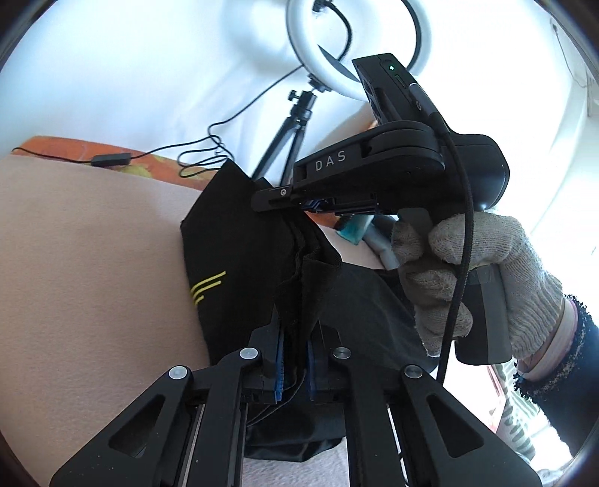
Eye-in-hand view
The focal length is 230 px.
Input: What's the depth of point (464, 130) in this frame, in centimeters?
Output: 47.8 centimeters
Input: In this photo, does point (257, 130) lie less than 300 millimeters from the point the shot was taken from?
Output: no
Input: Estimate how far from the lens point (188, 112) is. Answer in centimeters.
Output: 31.9 centimeters
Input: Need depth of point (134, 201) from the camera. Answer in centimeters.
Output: 24.4 centimeters
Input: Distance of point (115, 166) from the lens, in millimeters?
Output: 266 millimeters
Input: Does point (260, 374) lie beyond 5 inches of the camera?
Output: no
